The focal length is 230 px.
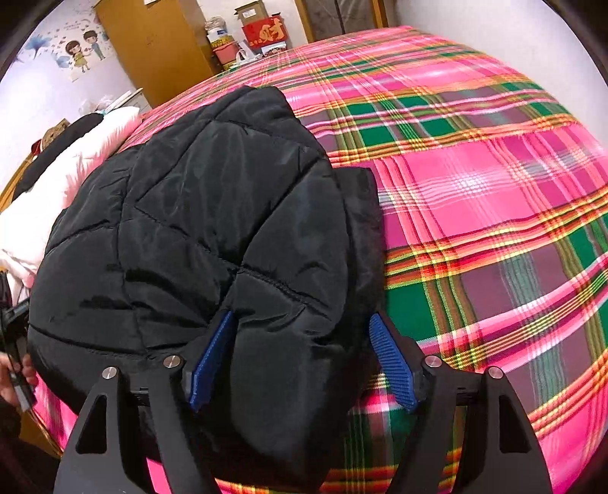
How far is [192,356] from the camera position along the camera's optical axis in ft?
0.244

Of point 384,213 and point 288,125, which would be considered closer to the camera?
point 288,125

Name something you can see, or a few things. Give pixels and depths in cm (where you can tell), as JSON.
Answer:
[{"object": "plaid bedspread", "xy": [474, 182], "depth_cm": 15.6}, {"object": "black puffer jacket", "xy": [197, 228], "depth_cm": 12.7}, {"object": "cartoon wall sticker", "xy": [82, 49]}]

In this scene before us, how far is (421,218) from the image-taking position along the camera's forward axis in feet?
0.521

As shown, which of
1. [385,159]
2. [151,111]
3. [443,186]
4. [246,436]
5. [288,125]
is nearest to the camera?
[246,436]

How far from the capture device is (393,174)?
18.9 cm

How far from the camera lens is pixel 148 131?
24.68 inches

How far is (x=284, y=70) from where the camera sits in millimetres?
489

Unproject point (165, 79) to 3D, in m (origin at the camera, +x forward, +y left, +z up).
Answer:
(1.439, 1.291, 1.658)

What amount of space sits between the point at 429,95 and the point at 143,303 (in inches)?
15.78

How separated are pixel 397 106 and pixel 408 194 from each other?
0.545 feet

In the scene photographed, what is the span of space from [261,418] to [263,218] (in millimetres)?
101

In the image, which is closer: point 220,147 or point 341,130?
point 220,147

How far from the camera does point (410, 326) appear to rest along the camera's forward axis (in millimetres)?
125

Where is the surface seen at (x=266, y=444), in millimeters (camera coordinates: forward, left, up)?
(79, 16, -85)

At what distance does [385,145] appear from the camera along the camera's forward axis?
213 mm

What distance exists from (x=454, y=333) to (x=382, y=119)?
0.807ft

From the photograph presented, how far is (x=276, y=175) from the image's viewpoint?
0.126 metres
